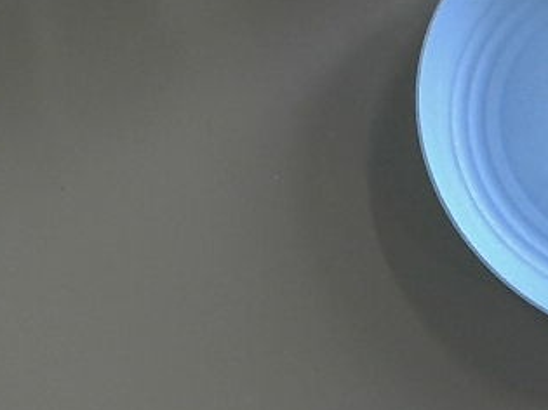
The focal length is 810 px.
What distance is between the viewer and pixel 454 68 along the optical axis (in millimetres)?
404

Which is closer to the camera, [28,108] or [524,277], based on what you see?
[524,277]

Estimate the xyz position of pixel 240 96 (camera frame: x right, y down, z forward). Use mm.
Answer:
(-17, -55, 415)

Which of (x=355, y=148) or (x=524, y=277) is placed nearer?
(x=524, y=277)

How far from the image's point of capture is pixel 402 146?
0.411m

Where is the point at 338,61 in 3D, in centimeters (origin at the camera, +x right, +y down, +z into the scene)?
(3.2, -7.3, 41.9)

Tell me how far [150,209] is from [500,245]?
169 mm

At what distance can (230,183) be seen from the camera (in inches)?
15.99

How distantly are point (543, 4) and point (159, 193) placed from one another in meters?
0.214

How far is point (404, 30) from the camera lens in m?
0.423

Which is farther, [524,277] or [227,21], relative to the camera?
[227,21]

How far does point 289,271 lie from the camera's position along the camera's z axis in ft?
1.305

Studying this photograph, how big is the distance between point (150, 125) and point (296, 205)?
0.279 feet

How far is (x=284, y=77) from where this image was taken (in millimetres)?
417

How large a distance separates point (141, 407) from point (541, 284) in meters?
0.196

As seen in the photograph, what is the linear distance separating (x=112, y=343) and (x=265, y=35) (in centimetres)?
17.5

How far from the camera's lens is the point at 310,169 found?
40.8 centimetres

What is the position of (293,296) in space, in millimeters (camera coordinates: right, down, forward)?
(9, 45, 395)

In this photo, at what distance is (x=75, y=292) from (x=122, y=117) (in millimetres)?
93

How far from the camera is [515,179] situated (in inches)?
15.88

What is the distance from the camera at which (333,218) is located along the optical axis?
1.323ft
